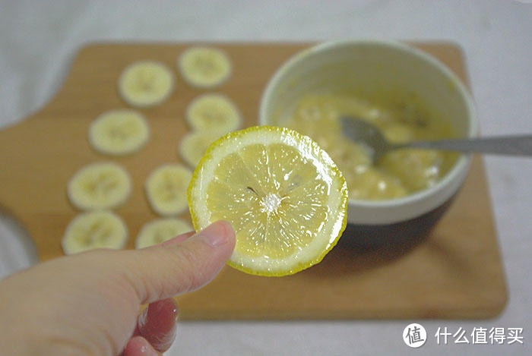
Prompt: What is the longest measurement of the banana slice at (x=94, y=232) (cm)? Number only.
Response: 3.3

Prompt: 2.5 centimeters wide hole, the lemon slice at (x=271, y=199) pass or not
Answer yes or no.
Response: no

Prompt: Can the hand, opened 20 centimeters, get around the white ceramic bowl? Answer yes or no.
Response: yes

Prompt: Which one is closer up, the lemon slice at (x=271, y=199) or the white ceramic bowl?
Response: lemon slice

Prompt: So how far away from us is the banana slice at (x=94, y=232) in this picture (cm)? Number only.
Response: 41.6

